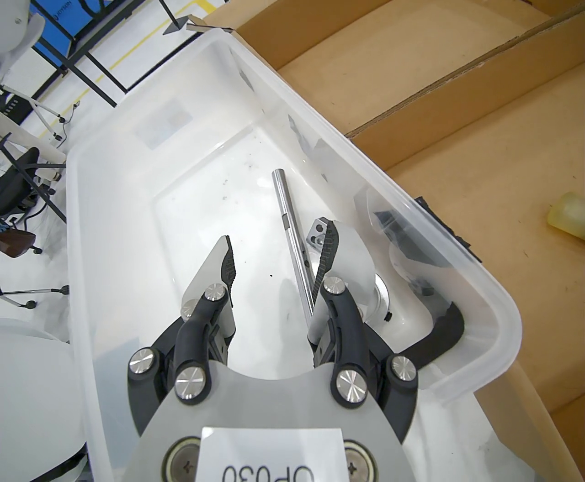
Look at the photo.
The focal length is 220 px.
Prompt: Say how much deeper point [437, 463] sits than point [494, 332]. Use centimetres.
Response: Roughly 4.8 cm

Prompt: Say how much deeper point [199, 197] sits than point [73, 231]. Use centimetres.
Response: Roughly 8.4 cm

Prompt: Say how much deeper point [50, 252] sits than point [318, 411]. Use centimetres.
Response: Roughly 159.8 cm

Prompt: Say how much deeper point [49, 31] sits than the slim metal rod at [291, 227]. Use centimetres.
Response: Roughly 179.2 cm

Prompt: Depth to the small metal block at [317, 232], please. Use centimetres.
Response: Roughly 19.3 cm

